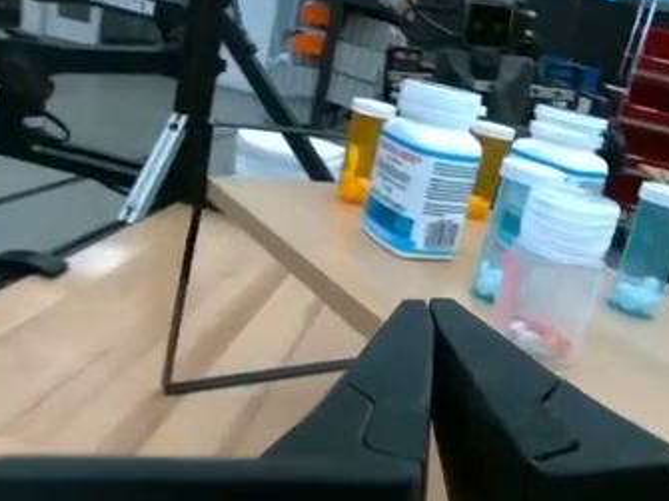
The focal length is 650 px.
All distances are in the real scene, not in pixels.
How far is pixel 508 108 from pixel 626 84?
3897mm

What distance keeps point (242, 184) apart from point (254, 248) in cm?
32.1

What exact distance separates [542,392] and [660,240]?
0.253 meters

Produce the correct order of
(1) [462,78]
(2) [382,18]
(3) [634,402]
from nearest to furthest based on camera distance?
(3) [634,402], (1) [462,78], (2) [382,18]

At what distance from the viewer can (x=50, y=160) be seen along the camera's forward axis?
2.691 feet

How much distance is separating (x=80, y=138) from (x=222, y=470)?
36.86 inches

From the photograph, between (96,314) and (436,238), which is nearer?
(436,238)

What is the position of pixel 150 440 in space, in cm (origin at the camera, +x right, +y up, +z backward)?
(-10.5, -10.8, -38.0)

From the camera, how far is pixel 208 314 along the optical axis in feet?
1.765

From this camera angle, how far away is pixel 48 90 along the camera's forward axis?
823 millimetres

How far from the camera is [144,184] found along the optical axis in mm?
722

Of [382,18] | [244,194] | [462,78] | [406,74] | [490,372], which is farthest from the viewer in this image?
[382,18]

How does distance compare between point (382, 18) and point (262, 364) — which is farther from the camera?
point (382, 18)

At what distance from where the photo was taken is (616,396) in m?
0.218

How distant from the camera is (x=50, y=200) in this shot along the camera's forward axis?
122.91 inches

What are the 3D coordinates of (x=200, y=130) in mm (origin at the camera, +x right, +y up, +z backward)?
(-159, 144, -772)

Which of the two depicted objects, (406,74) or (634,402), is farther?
(406,74)

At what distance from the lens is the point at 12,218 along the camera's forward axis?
111.57 inches

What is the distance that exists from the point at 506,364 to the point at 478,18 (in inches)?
22.39

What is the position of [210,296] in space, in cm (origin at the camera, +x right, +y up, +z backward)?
(-10.7, -3.9, -57.1)

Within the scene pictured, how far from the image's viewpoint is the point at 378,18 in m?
2.650

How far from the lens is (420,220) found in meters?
0.304

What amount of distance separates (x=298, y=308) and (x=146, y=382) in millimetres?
180
